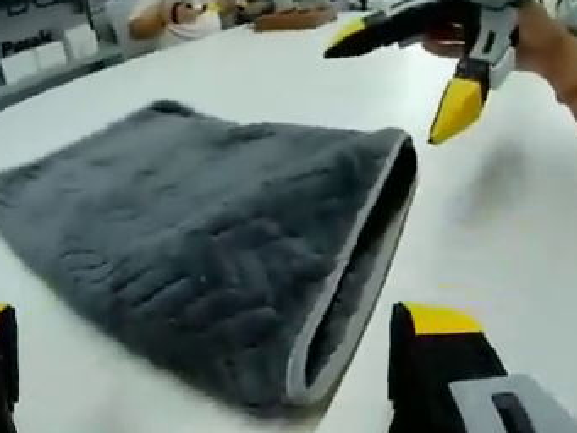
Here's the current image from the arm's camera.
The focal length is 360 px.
the surface at 127,41 depth (from camera): 145.8 cm
point-to-point distance the surface at 290,273–the surface at 70,339: 12.5 cm
the surface at 70,339 z distance from camera: 16.4 cm
the surface at 259,48 observed depth: 86.7 cm
camera proximity the surface at 493,14 vs the surface at 290,273: the surface at 290,273
the surface at 437,49 depth estimate: 29.2 cm
camera-to-surface at 406,100 distance: 42.5 cm
